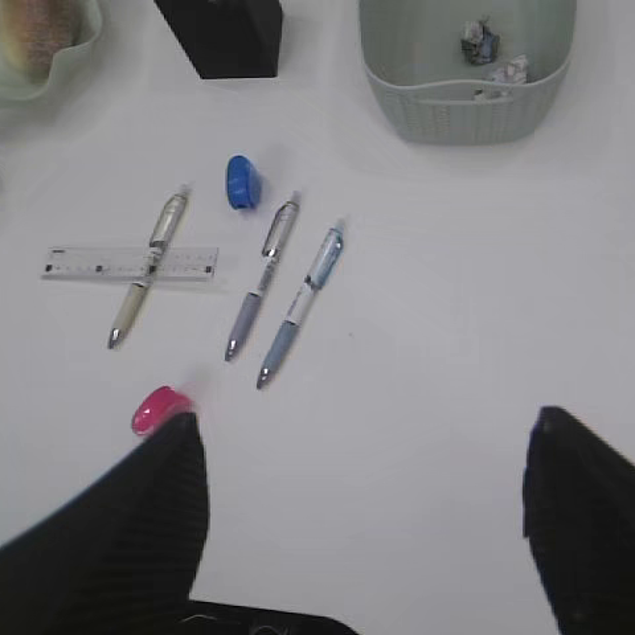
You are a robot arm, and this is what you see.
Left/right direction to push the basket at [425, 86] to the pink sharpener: left.
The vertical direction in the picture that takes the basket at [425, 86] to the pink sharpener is down.
